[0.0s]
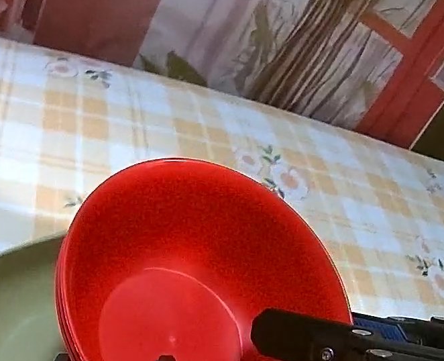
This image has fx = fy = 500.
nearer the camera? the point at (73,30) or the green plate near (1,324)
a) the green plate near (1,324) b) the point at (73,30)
a)
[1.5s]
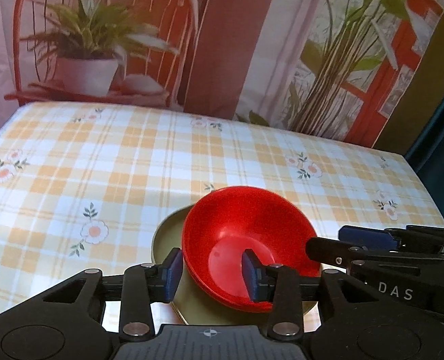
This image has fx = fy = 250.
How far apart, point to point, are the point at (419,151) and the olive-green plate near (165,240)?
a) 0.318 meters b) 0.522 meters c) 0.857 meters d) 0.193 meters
c)
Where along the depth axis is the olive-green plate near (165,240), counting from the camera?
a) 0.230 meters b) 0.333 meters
a)
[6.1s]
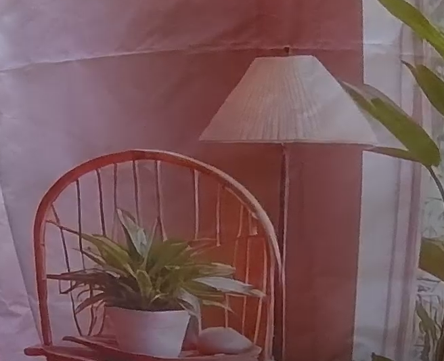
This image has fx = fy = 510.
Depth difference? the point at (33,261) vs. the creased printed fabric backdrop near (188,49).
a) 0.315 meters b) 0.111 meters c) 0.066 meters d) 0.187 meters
b)
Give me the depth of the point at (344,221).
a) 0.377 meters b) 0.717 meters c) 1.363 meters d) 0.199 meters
b)
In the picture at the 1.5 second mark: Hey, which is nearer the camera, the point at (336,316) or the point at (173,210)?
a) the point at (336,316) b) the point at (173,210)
a)
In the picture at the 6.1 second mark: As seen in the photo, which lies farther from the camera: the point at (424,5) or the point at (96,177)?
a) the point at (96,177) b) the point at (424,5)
a)
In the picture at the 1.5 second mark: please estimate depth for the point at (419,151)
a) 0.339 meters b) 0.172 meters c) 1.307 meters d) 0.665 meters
d)
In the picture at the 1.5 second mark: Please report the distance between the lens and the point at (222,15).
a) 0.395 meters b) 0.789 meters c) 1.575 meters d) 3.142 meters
a)
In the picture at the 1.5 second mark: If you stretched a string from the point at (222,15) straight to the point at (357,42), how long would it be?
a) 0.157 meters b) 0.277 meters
b)
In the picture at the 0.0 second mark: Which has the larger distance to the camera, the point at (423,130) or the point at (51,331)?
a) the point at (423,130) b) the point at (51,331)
a)
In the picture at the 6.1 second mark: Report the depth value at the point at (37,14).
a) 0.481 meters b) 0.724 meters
b)
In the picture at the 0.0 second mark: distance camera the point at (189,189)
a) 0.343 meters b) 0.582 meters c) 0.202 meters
c)
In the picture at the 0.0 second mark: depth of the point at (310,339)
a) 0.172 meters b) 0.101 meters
a)
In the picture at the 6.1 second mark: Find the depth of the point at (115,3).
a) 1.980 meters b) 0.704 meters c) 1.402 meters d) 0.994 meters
b)
